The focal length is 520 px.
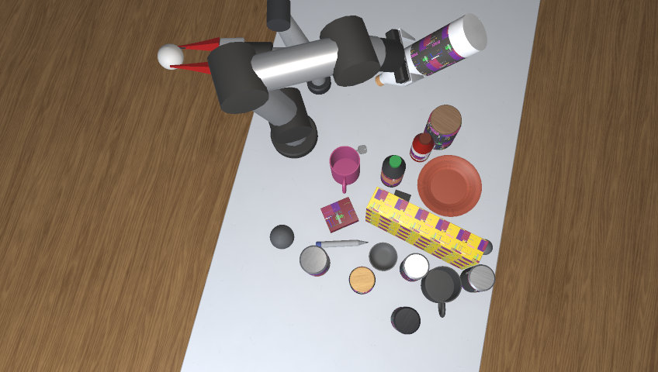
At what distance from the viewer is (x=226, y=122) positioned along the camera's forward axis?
2236 mm

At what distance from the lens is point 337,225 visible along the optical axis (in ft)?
4.633

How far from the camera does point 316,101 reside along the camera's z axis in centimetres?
152.9

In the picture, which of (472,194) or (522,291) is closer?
(472,194)

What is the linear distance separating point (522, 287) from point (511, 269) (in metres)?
0.078

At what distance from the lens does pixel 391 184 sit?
1.416m

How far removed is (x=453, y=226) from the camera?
1.217m

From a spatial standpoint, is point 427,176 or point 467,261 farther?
point 427,176

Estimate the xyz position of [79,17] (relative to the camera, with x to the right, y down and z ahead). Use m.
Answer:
(-1.159, -0.784, 2.397)

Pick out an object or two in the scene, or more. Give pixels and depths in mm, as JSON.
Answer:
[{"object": "ball", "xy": [282, 236], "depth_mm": 1375}, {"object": "plate", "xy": [449, 185], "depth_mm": 1444}, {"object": "can", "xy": [405, 320], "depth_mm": 1254}, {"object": "bowl", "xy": [382, 256], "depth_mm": 1409}]

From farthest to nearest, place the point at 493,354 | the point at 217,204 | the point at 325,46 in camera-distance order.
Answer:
the point at 217,204
the point at 493,354
the point at 325,46

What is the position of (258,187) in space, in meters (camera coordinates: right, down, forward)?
(-0.201, 0.006, 1.478)

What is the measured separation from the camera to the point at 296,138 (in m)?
1.361

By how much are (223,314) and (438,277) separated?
589 millimetres

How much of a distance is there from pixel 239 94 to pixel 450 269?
0.685 meters

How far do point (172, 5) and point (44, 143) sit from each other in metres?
0.843

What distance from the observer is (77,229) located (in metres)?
2.163

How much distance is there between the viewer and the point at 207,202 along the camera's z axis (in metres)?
2.158
